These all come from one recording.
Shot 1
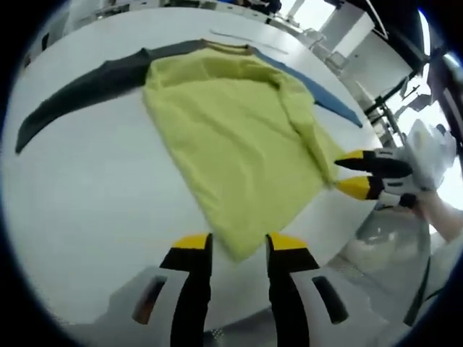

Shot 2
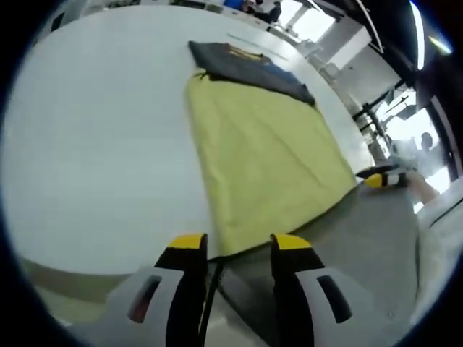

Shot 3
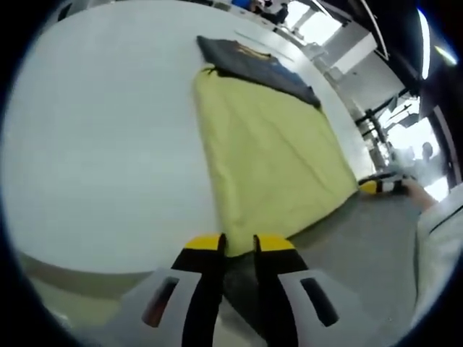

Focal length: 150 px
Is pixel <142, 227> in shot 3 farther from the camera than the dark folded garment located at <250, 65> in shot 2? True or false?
false

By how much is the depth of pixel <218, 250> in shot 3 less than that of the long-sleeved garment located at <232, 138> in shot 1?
8.0 cm

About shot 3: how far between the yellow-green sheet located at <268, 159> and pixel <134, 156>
about 14.4 cm

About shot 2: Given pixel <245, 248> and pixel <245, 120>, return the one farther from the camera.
pixel <245, 120>

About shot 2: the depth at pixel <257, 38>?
about 51.6 cm

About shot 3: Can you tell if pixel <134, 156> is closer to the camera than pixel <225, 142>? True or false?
true

